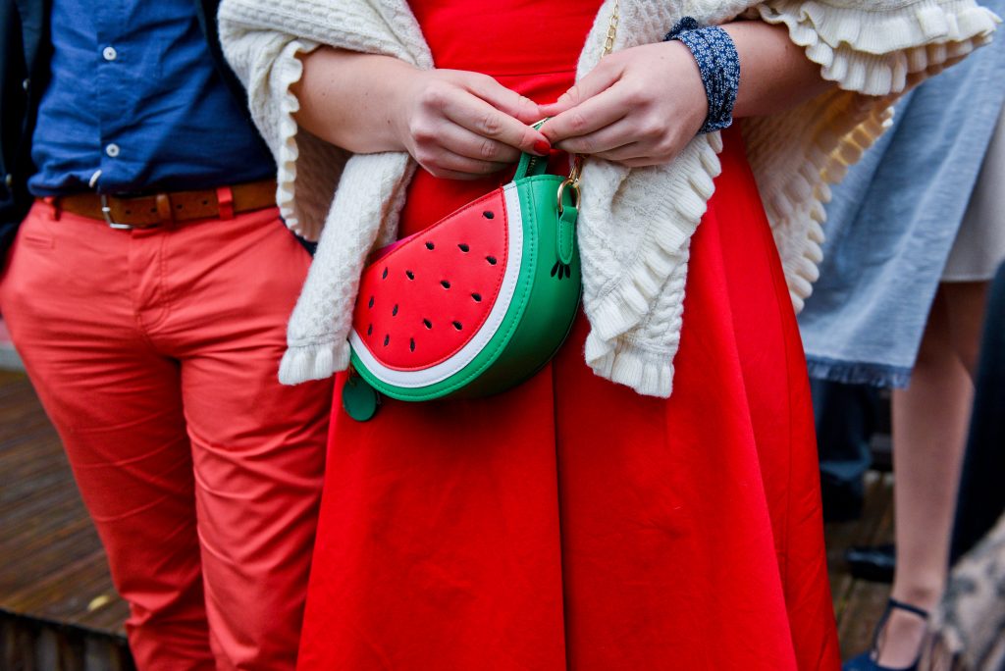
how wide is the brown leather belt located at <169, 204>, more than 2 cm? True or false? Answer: true
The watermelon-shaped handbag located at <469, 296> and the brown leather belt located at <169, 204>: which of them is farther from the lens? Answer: brown leather belt
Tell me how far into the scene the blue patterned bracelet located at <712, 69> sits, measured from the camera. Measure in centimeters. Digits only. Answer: 99.6
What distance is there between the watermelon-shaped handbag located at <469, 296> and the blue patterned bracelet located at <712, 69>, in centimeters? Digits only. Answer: 25.1
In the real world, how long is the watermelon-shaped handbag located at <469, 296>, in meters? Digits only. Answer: 0.242
